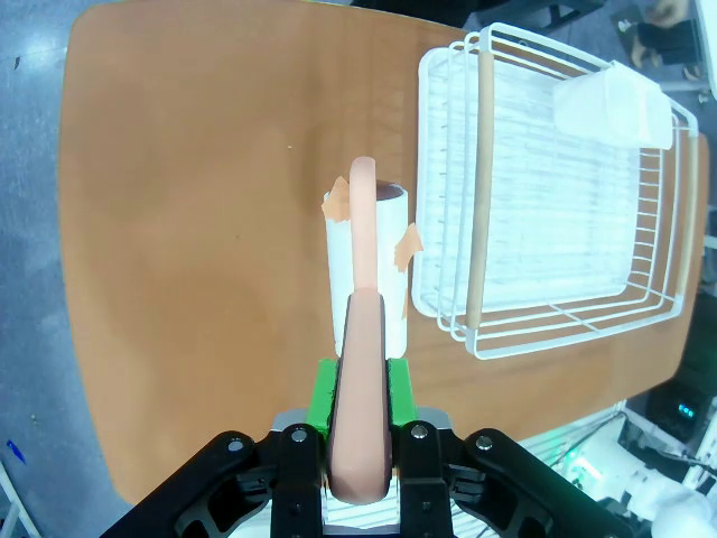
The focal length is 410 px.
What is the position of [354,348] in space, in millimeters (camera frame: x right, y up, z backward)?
(-1, -25, -140)

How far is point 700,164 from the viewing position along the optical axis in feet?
2.15

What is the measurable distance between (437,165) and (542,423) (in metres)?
0.47

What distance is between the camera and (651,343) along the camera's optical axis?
695 mm

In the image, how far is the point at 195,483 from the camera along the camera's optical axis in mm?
83

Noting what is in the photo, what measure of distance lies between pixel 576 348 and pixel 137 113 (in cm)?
69.4

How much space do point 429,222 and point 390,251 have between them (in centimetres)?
28.5

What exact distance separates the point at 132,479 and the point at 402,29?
0.63 m

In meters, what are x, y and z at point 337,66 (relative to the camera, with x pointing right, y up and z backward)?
(-0.021, 0.220, -0.391)

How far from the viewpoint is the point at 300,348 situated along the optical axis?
44.6 centimetres

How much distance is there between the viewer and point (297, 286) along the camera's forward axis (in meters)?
0.43

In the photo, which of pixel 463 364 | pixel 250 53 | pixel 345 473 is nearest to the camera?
pixel 345 473

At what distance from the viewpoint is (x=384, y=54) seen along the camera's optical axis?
40.3cm

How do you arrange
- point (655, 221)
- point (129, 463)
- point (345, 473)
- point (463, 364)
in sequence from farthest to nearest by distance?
point (655, 221)
point (463, 364)
point (129, 463)
point (345, 473)

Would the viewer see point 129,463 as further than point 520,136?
No

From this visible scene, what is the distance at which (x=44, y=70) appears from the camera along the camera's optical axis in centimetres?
89.2

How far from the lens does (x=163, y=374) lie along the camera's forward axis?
1.313ft

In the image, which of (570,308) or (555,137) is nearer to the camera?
(555,137)

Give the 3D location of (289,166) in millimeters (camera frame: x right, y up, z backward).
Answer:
(-69, 111, -400)

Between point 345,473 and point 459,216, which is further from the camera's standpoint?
point 459,216

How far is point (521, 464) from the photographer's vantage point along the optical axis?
0.299ft

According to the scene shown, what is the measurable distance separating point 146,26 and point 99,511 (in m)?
1.78

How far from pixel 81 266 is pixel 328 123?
29.8cm
